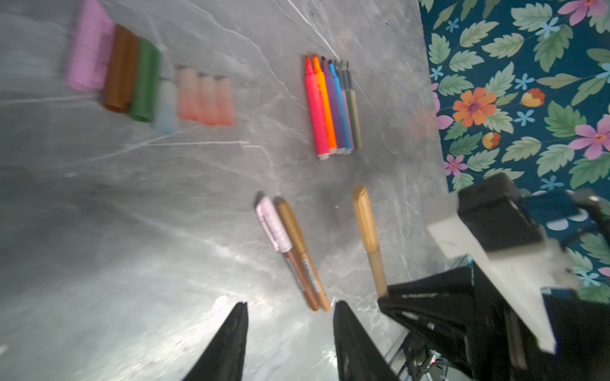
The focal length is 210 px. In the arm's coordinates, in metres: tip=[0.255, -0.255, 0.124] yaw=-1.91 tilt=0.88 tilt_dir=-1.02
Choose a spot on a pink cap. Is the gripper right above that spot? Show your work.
Pink cap: pixel (272, 224)
Going straight down, the gripper lands at: (208, 276)
Error right in the picture ≈ 0.057 m
Error up in the picture ≈ 0.042 m
Picture right, in the arm's axes = (cos(yaw), sin(yaw)) = (cos(-1.91), sin(-1.91)) = (-0.333, -0.943)
Picture up, in the arm's axes = (-sin(yaw), cos(yaw)) = (0.943, -0.333)
Move = error right × picture right + error up × picture up = 0.057 × (-0.333, -0.943) + 0.042 × (0.943, -0.333) = (0.021, -0.068) m
New position = tip + move = (0.255, -0.255) + (0.021, -0.068) = (0.276, -0.323) m
Distance to move = √(0.021² + (-0.068)²) = 0.071 m
Lined up (within 0.02 m)? 0.071 ≥ 0.02, so no
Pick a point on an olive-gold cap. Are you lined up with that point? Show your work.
Olive-gold cap: pixel (292, 227)
Going straight down, the gripper lands at: (208, 276)
Error right in the picture ≈ 0.081 m
Error up in the picture ≈ 0.040 m
Picture right, in the arm's axes = (cos(yaw), sin(yaw)) = (cos(-1.91), sin(-1.91)) = (-0.333, -0.943)
Picture up, in the arm's axes = (-sin(yaw), cos(yaw)) = (0.943, -0.333)
Move = error right × picture right + error up × picture up = 0.081 × (-0.333, -0.943) + 0.040 × (0.943, -0.333) = (0.011, -0.090) m
New position = tip + move = (0.255, -0.255) + (0.011, -0.090) = (0.266, -0.345) m
Distance to move = √(0.011² + (-0.090)²) = 0.091 m
Lined up (within 0.02 m)? 0.091 ≥ 0.02, so no
